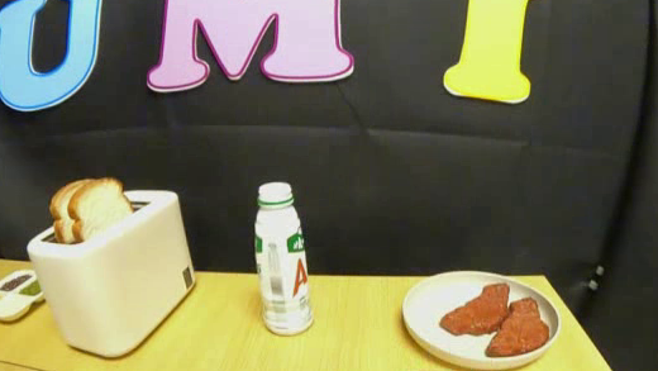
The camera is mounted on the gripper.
The estimated depth of the spot at pixel [527, 185] from the camera is 0.711 m.
The segment joining the spot at pixel [623, 245] and the spot at pixel [444, 70] has a length of 0.575 m.
distance from the spot at pixel [186, 295] to the spot at pixel [573, 176] is roughly 0.747 m
